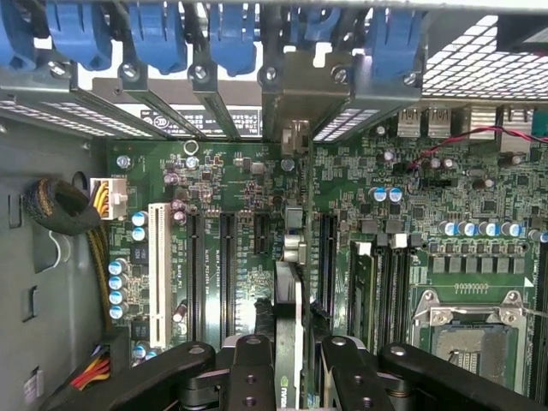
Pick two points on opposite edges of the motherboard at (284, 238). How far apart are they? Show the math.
Real size ≈ 27.2 cm
Edges: (115, 220), (540, 266)
Size in the image = √((540 - 115)² + (266 - 220)²) = 427 px
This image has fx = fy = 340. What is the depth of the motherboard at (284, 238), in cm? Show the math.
Depth = focal length · real size / size in the image = 340 · 27.2 / 427 = 21.7 cm
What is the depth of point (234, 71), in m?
0.093
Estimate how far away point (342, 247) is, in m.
0.211
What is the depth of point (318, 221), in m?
0.208
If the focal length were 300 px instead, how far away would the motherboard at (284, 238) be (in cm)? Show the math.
Depth = focal length · real size / size in the image = 300 · 27.2 / 427 = 19.1 cm
